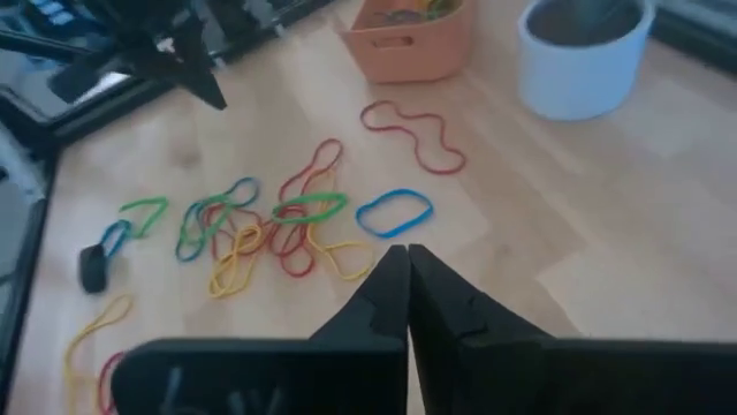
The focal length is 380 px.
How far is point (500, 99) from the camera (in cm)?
37.7
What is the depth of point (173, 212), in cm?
43.1
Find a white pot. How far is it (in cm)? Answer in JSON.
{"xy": [577, 78], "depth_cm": 30.3}
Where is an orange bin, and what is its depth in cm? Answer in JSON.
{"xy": [408, 52], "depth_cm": 38.6}
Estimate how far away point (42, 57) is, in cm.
50.8
